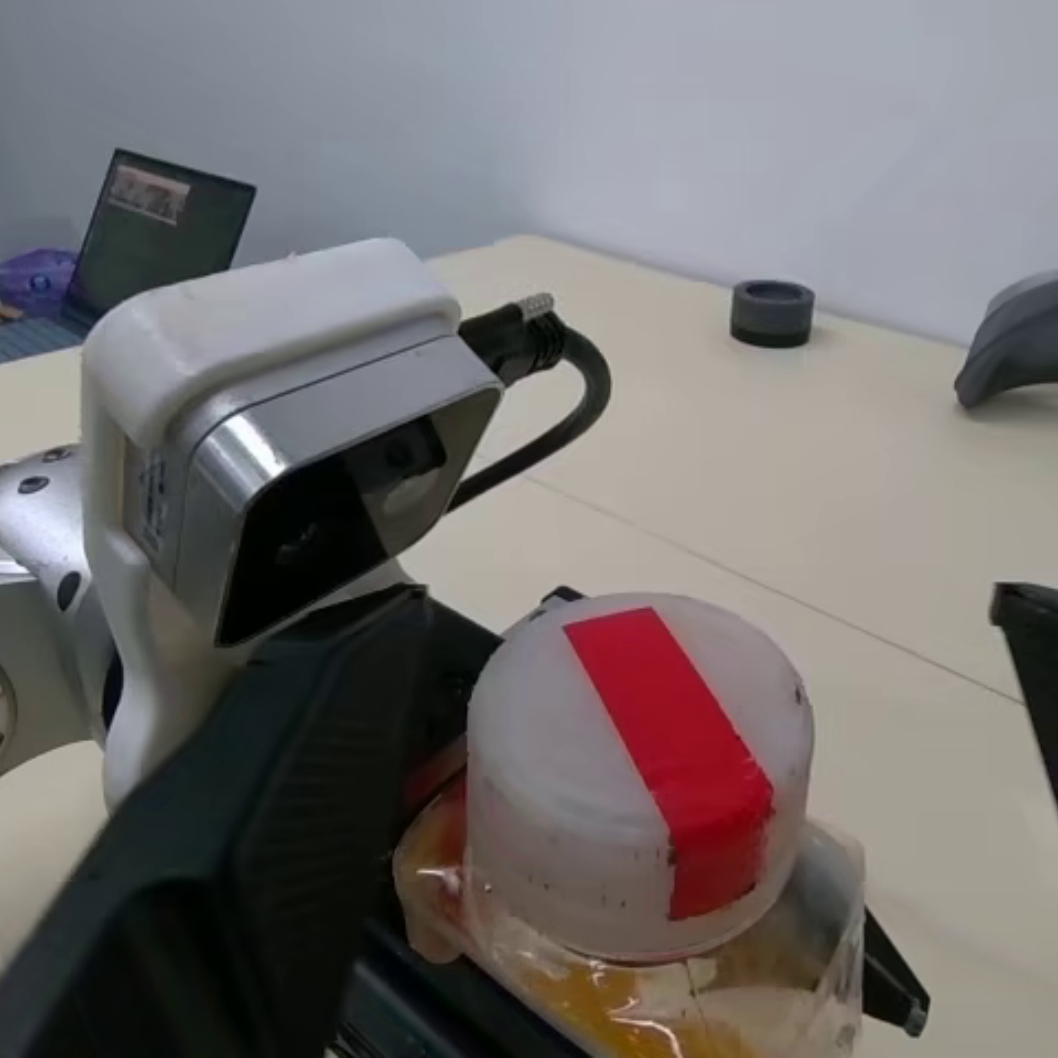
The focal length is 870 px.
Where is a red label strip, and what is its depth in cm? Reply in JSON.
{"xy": [706, 781], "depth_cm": 9.4}
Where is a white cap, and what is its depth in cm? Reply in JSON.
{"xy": [642, 732], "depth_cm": 9.9}
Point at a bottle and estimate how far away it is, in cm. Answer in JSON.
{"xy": [627, 860], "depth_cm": 9.1}
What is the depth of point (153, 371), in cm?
10.1
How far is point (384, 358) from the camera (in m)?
0.12
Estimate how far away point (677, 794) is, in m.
0.09
